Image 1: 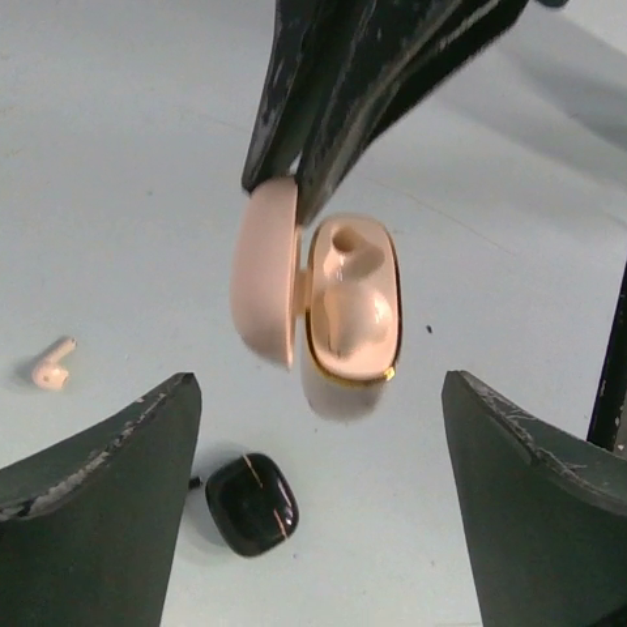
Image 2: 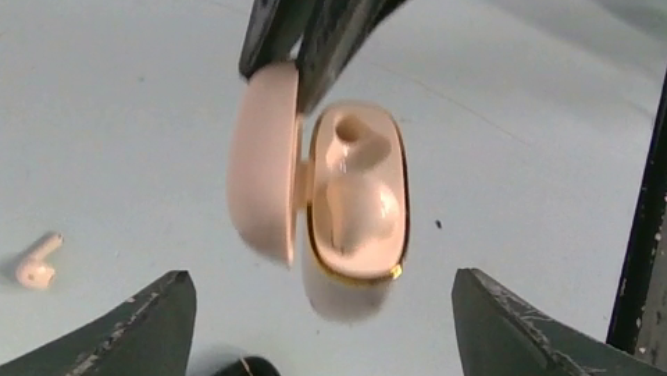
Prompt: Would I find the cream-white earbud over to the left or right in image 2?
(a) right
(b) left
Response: b

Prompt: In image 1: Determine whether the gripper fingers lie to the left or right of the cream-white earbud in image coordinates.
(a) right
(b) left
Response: a

